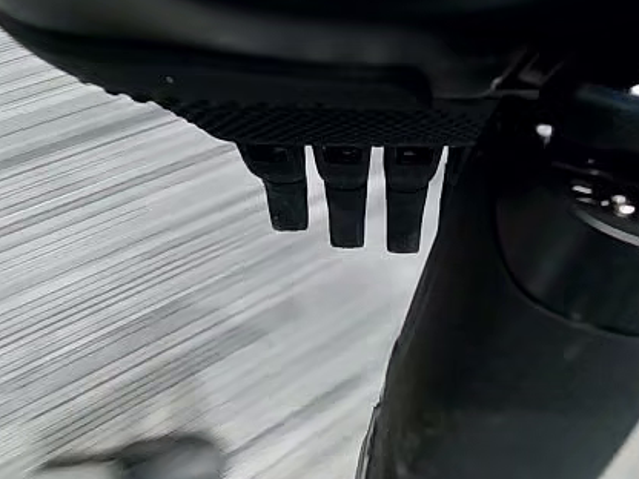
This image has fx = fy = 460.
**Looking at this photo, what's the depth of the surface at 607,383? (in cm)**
Looks like 6.0 centimetres.

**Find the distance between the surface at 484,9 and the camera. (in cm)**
The camera is 4.6 centimetres from the surface at 484,9.

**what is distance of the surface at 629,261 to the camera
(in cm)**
That's 5.0 centimetres.

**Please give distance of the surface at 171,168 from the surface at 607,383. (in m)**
Best guess: 0.623 metres.

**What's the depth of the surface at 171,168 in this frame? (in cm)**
I'd say 62.9 centimetres.

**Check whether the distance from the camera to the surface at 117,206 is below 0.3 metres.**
nope

